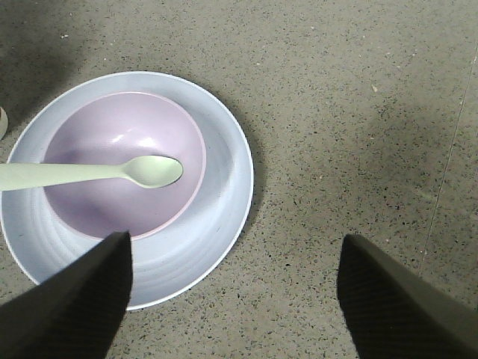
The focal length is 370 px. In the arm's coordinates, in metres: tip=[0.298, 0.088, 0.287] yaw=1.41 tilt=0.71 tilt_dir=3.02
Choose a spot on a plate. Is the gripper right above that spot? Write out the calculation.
Plate: at (175, 257)
Going straight down, the gripper lands at: (239, 283)
Error right in the image ≈ -0.056 m
Error up in the image ≈ 0.020 m
Image right, in the arm's axes = (cos(yaw), sin(yaw)) = (cos(1.41), sin(1.41)) = (0.160, 0.987)
Image up, in the arm's axes = (-sin(yaw), cos(yaw)) = (-0.987, 0.160)
Move = error right · image right + error up · image up = -0.056 · (0.160, 0.987) + 0.020 · (-0.987, 0.160) = (-0.029, -0.052) m
Target = tip + move = (0.298, 0.088) + (-0.029, -0.052) = (0.269, 0.036) m
Distance to move = √((-0.029)² + (-0.052)²) = 0.060 m
Lined up (within 0.02 m)? 0.060 ≥ 0.02, so no
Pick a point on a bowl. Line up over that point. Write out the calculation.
Bowl: at (118, 127)
Going straight down, the gripper lands at: (239, 283)
Error right in the image ≈ -0.115 m
Error up in the image ≈ 0.136 m
Image right, in the arm's axes = (cos(yaw), sin(yaw)) = (cos(1.41), sin(1.41)) = (0.160, 0.987)
Image up, in the arm's axes = (-sin(yaw), cos(yaw)) = (-0.987, 0.160)
Move = error right · image right + error up · image up = -0.115 · (0.160, 0.987) + 0.136 · (-0.987, 0.160) = (-0.153, -0.092) m
Target = tip + move = (0.298, 0.088) + (-0.153, -0.092) = (0.145, -0.004) m
Distance to move = √((-0.153)² + (-0.092)²) = 0.179 m
Already lined up (within 0.02 m)? 0.179 ≥ 0.02, so no
